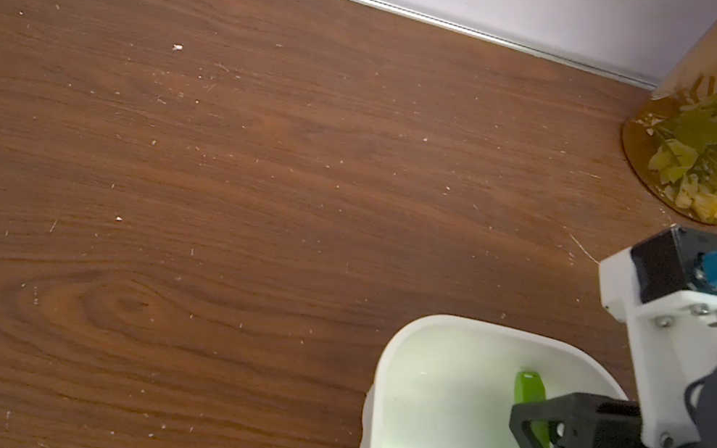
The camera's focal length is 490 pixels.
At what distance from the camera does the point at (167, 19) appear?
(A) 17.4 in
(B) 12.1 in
A
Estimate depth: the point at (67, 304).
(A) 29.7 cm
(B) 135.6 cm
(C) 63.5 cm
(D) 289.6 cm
A
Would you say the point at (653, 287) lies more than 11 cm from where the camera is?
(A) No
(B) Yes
B
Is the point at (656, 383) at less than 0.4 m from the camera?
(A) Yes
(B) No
A
